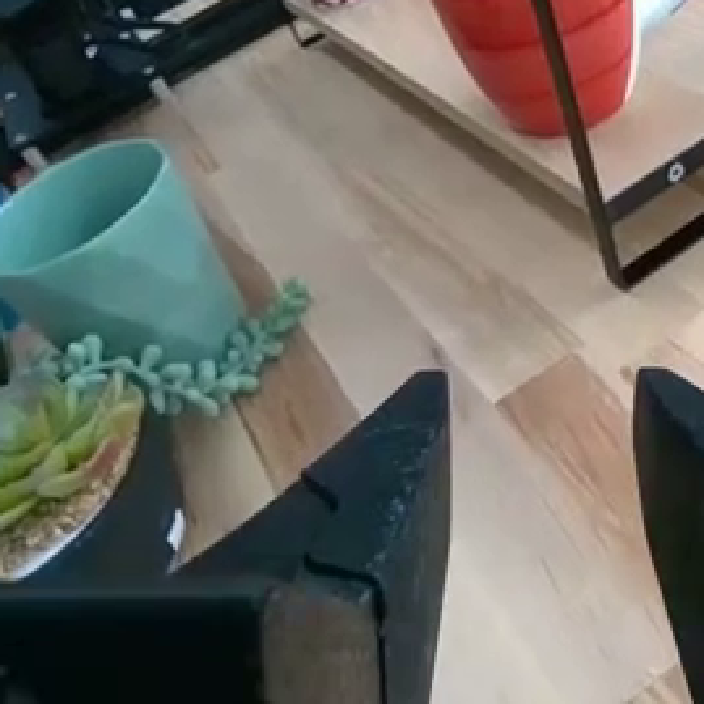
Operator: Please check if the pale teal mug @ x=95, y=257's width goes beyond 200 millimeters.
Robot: Nope.
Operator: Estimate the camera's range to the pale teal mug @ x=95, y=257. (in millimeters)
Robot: About 321 millimeters.
